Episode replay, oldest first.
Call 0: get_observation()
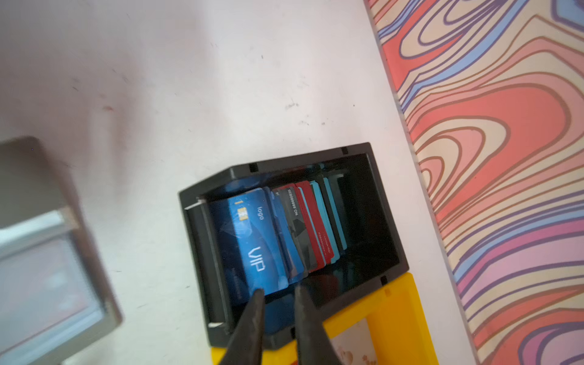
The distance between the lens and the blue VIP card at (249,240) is 20.0 cm.
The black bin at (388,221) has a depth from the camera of 19.4 cm.
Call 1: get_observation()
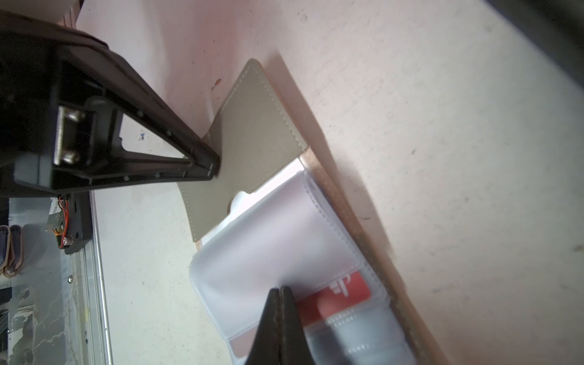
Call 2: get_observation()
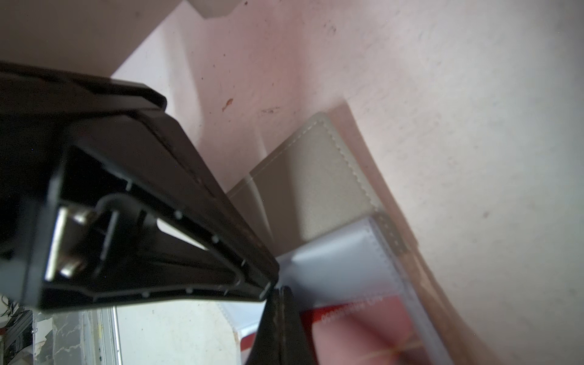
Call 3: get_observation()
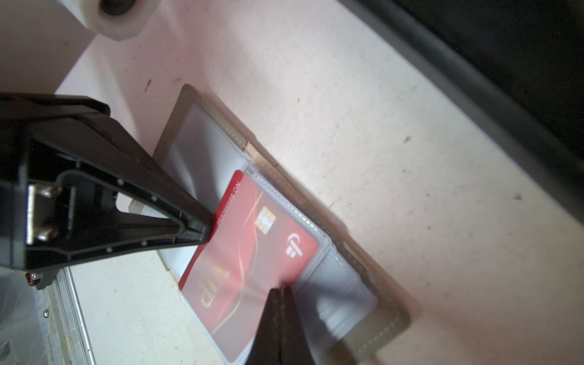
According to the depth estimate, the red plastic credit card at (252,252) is 10.5 cm from the camera.
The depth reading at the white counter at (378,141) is 8.1 cm.
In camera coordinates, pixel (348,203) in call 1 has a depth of 9.3 cm.
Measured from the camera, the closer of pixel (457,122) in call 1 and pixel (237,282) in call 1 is pixel (457,122) in call 1.
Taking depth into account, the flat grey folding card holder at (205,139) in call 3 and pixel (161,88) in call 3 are 6.2 cm apart.
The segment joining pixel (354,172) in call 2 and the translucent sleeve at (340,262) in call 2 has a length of 3.4 cm.
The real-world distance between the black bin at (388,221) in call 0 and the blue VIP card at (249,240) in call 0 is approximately 13.4 cm.
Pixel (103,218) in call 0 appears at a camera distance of 17.9 cm.
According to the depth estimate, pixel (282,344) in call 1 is 6.3 cm from the camera.
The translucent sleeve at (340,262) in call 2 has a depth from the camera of 7.8 cm.
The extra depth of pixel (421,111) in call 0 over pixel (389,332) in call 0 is 15.2 cm.
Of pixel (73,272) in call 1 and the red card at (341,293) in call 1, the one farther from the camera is pixel (73,272) in call 1.
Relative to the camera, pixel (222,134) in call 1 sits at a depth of 13.2 cm.
